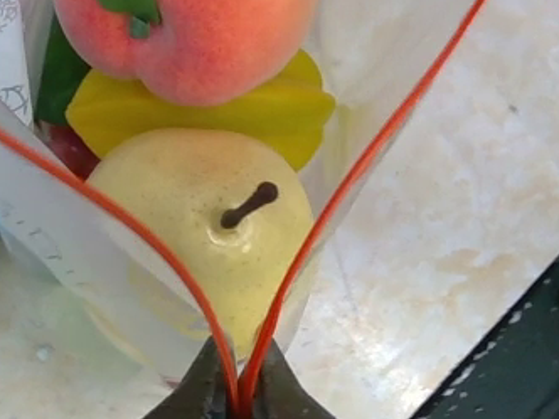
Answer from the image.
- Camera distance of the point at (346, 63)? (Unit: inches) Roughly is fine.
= 16
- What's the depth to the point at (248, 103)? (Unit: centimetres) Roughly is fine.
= 22
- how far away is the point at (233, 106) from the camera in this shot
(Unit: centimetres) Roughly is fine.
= 21
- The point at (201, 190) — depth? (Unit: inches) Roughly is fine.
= 7
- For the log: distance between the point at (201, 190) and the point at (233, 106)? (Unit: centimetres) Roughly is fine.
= 5
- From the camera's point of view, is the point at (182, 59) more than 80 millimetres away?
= Yes.
